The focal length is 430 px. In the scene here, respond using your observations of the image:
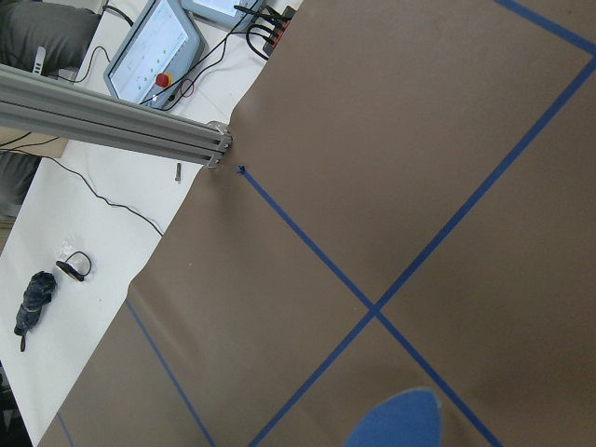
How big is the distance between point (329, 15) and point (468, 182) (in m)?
0.329

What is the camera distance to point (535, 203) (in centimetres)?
48.5

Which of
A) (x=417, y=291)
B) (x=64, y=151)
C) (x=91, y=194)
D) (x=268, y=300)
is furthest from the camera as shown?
(x=64, y=151)

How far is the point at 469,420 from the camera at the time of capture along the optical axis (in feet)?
1.694

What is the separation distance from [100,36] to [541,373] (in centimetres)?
128.2

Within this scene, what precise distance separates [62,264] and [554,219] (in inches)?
46.67

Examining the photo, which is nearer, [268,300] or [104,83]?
[268,300]

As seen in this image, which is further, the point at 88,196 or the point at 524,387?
the point at 88,196

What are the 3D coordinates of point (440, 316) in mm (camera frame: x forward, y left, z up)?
(540, -177, -118)

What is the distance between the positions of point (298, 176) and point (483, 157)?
0.269 metres

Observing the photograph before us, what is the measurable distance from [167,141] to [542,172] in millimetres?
505

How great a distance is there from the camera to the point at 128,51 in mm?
1055

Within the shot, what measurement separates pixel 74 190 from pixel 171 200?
42.9 centimetres

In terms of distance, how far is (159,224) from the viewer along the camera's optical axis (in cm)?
101.0

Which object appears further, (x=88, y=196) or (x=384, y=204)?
(x=88, y=196)

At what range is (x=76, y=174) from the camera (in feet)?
4.013

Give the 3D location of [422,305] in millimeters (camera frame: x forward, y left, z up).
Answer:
(553, -158, -108)

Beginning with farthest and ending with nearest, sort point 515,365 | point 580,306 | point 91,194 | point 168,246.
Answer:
1. point 91,194
2. point 168,246
3. point 515,365
4. point 580,306

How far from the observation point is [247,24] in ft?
2.763

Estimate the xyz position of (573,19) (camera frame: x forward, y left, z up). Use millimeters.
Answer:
(469, -300, 223)

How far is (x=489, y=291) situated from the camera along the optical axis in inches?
20.03

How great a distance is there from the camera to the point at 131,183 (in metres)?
1.077

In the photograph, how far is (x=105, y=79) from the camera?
1.101 meters
